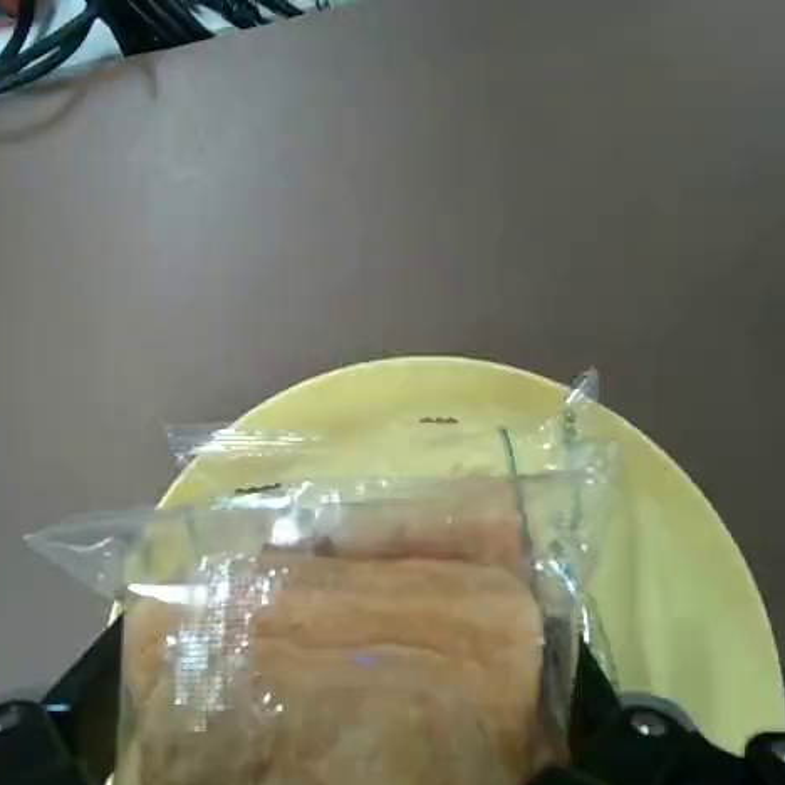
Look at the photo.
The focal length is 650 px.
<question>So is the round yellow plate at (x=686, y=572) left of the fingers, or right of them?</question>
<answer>right</answer>
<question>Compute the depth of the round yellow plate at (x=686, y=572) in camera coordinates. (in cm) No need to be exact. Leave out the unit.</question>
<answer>18</answer>
